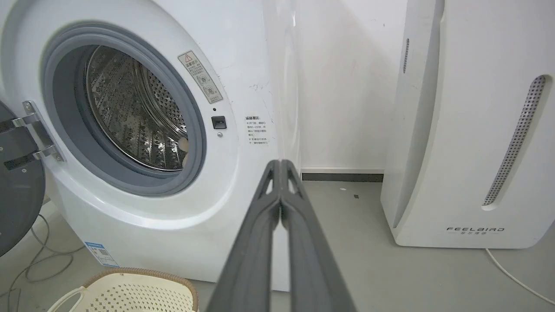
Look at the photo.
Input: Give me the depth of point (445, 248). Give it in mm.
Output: ~612 mm
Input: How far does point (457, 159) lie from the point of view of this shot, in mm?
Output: ~452 mm
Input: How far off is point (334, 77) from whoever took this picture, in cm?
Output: ~75.1 cm
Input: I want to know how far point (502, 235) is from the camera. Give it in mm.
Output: ~540 mm
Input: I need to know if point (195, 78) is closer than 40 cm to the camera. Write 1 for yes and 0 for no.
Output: 1
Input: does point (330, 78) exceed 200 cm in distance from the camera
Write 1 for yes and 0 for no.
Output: 0
